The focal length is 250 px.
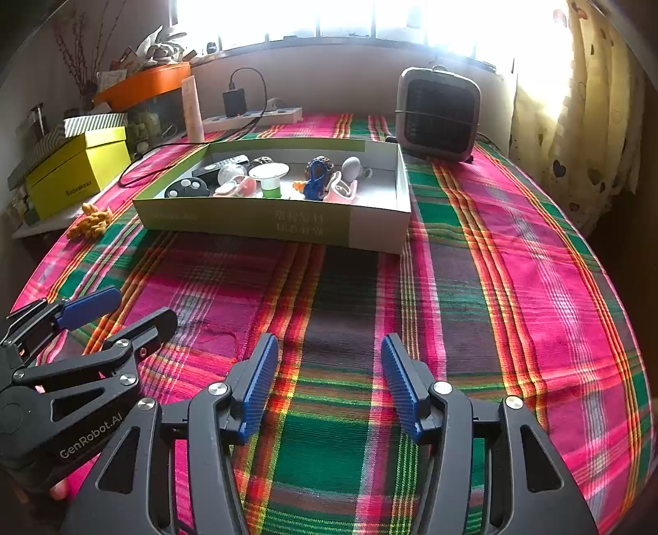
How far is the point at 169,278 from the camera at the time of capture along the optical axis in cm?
16.0

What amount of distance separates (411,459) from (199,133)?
1.816 feet

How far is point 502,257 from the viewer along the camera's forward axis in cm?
17.1

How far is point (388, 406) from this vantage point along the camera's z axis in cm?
10.3

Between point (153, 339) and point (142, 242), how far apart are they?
142mm

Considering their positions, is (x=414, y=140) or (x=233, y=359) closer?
(x=233, y=359)

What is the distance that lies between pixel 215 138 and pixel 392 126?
367mm

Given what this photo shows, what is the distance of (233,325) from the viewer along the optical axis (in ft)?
0.442

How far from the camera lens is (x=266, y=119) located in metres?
0.445

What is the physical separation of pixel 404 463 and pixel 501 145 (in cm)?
79.2

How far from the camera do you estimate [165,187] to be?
0.219m

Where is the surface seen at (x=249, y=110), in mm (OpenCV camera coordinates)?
(-214, -454, 564)

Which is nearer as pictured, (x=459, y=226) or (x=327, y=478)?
(x=327, y=478)

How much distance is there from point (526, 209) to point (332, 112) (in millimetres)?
527

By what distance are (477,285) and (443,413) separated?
0.382ft

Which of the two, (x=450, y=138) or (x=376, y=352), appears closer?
(x=376, y=352)

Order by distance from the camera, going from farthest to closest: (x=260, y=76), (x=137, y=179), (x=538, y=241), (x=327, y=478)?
(x=260, y=76)
(x=137, y=179)
(x=538, y=241)
(x=327, y=478)

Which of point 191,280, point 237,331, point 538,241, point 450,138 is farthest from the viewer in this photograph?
point 450,138

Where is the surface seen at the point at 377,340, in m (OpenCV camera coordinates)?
(0.027, 0.034, 0.128)

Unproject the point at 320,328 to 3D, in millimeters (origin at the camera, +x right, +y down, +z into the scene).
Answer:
(-3, 28, 134)

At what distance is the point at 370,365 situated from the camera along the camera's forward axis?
11.9 centimetres

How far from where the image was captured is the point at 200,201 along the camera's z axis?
16.8 cm

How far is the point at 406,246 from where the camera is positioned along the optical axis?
0.179 metres
